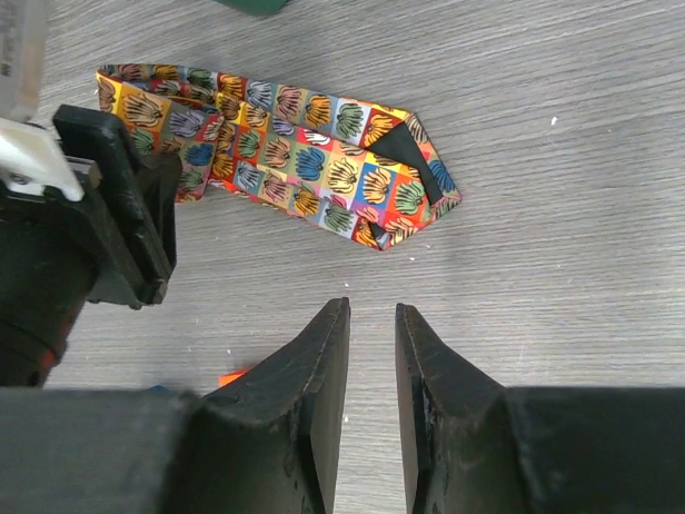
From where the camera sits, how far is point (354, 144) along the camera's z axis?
0.892ft

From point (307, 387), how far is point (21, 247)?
0.473 feet

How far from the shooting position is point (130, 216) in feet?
0.692

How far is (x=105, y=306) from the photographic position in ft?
1.262

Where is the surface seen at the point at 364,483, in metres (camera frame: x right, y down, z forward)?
(0.014, 0.144, 0.304)

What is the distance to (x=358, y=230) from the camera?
0.908 feet

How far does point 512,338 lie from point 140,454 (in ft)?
0.811

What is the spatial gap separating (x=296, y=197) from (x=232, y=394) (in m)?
0.220

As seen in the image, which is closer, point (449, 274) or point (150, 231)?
point (150, 231)

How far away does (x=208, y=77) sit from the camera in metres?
0.307

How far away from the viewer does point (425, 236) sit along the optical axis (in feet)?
0.882

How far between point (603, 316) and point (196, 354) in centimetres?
26.7

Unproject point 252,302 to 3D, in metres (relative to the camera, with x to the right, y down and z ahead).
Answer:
(-0.059, 0.030, 0.325)

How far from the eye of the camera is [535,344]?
249 millimetres

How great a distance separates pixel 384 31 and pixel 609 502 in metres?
0.276

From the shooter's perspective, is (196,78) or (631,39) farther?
(196,78)

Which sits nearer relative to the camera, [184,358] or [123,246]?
[123,246]

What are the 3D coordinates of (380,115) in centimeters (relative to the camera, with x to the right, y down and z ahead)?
(2.1, -7.8, 26.3)

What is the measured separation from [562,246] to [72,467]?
0.245m

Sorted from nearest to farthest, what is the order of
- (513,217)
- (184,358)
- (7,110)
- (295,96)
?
(7,110)
(513,217)
(295,96)
(184,358)

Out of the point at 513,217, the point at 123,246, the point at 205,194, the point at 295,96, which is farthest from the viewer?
the point at 205,194

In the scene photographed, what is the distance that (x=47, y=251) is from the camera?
183 millimetres

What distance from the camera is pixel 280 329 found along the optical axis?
31.8 centimetres
